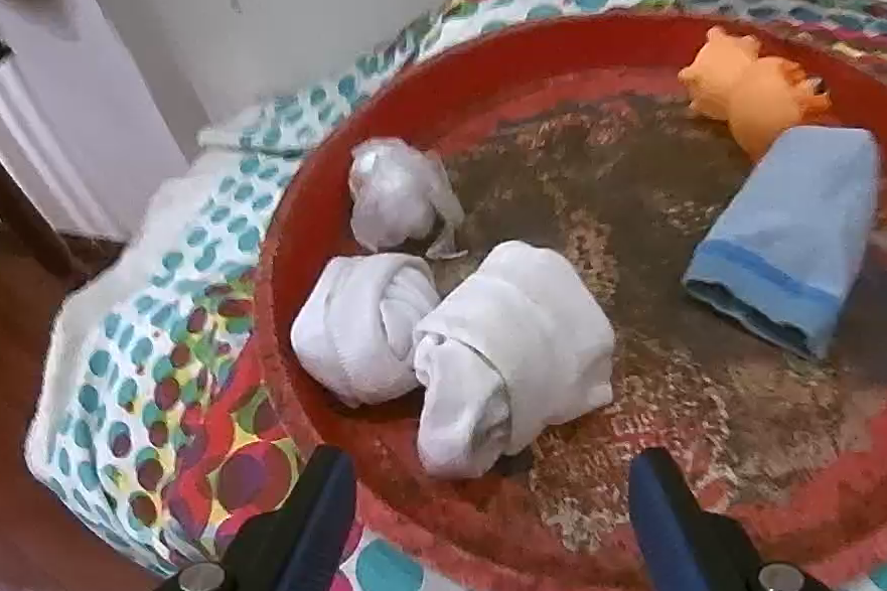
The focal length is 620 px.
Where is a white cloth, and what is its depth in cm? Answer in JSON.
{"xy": [513, 352], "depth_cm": 18.4}
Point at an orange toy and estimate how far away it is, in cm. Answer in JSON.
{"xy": [760, 94], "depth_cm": 25.8}
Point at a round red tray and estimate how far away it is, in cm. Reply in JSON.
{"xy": [570, 143], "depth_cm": 32.3}
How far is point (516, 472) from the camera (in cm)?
21.1
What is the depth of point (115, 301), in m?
0.513
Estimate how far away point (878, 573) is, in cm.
16.1
